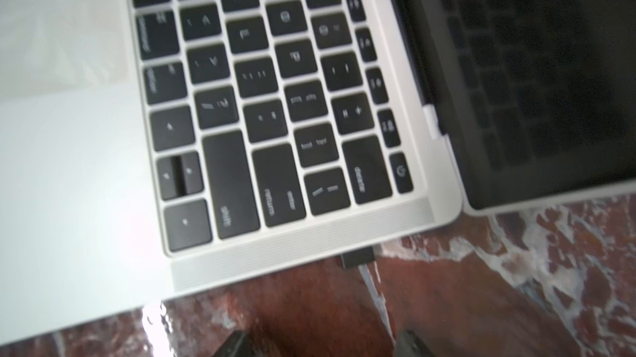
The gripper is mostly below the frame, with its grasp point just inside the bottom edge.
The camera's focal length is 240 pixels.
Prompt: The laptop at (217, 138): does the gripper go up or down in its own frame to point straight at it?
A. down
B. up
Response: B

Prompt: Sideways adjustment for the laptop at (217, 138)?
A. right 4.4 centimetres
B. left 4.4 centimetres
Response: B

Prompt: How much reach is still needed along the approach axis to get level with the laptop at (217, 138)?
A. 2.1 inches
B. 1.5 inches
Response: B

